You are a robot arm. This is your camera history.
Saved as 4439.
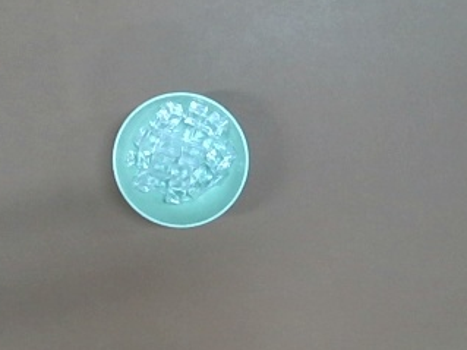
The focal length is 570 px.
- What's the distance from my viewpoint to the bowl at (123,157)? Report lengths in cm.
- About 58.2 centimeters.
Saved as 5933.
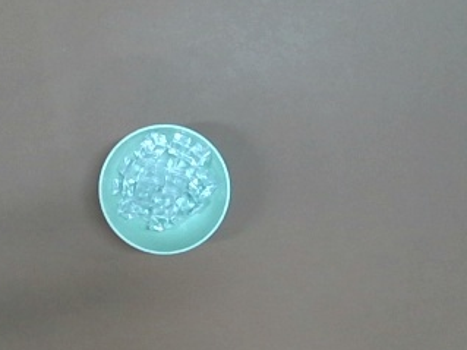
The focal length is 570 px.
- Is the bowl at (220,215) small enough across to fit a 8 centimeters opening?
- No.
